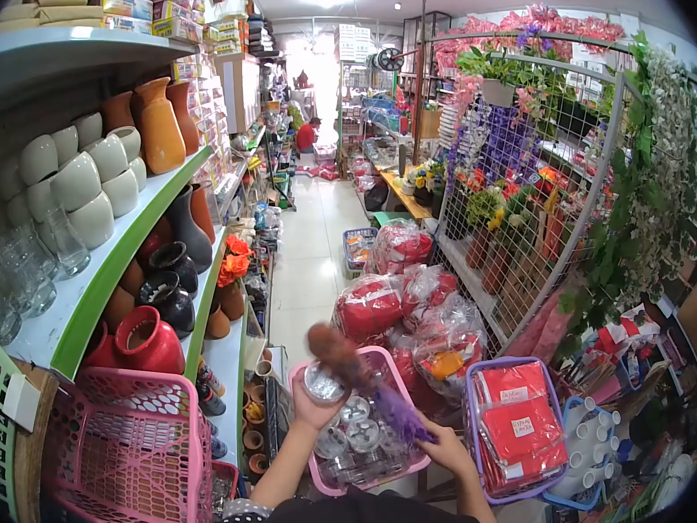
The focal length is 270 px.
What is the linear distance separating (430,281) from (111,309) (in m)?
1.229

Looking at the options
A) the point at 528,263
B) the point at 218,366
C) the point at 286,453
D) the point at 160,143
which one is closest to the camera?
the point at 286,453

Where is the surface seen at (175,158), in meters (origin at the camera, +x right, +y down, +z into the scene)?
(-0.469, -0.280, 0.589)

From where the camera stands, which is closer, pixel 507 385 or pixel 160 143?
pixel 160 143

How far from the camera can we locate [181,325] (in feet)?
1.857

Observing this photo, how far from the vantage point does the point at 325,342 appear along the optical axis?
49.8 centimetres

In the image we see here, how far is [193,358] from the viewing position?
0.558 metres

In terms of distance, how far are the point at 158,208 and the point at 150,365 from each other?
1.091 ft

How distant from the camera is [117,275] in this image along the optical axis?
0.310 meters

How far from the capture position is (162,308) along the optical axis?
50.8 cm

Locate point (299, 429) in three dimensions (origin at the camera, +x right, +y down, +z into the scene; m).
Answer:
(-0.088, 0.312, 0.428)

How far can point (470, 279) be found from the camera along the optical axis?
4.313ft

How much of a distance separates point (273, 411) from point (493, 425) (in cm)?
85.9

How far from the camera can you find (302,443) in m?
0.414

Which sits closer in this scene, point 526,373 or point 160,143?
point 160,143

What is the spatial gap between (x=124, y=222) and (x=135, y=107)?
1.249 ft

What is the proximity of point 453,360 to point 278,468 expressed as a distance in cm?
84.5

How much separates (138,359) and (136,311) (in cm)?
11.4

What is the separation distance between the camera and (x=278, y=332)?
1.968m

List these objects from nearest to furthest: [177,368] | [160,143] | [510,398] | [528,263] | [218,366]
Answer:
[177,368] → [160,143] → [510,398] → [528,263] → [218,366]

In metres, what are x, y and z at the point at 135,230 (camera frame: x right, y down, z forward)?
(-0.388, -0.057, 0.383)

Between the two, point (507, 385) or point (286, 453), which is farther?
point (507, 385)

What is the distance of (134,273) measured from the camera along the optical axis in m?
0.530
